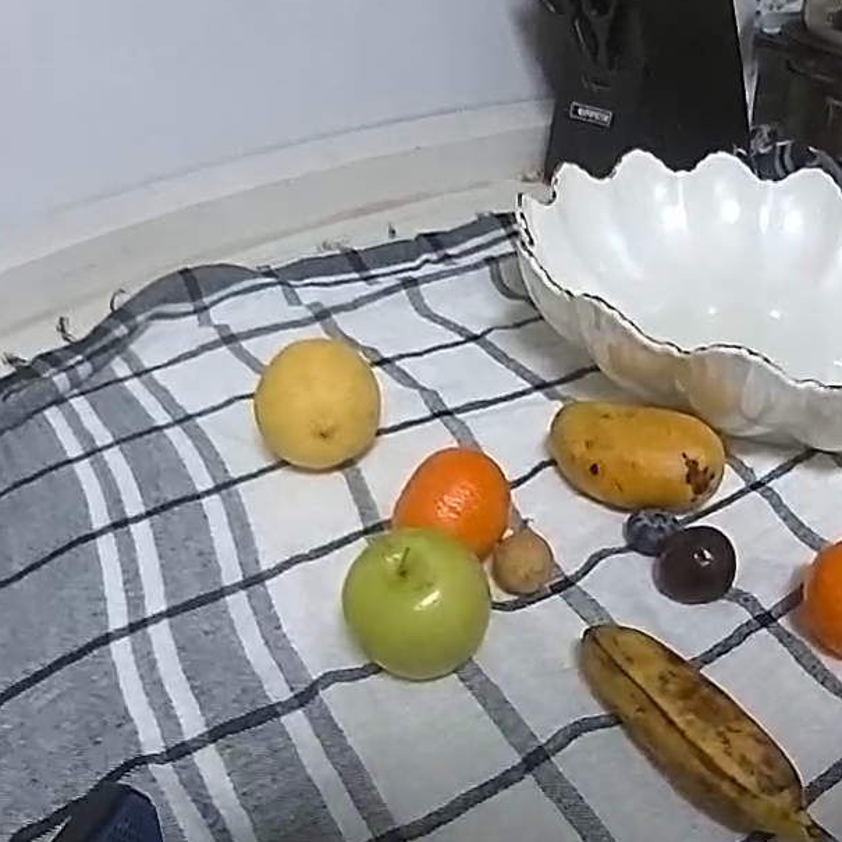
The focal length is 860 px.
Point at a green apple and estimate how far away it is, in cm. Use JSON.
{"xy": [415, 604], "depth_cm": 26.4}
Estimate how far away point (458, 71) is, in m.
0.59
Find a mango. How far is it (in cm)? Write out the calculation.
Position in the image: (638, 454)
Edge pixels: (548, 448), (723, 468)
Apparent size = √((723 − 548)² + (468 − 448)²) = 176 px
Real size ≈ 7.3 cm
Distance = focal length × real size ÷ apparent size = 860 × 7.3 ÷ 176 = 35.7 cm
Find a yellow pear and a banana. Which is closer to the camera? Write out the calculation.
Yellow pear: at (318, 402), depth ≈ 34.0 cm
Banana: at (697, 732), depth ≈ 24.6 cm
Depths: 24.6 < 34.0
Closer: banana
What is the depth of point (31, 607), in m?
0.30
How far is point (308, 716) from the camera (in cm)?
27.5
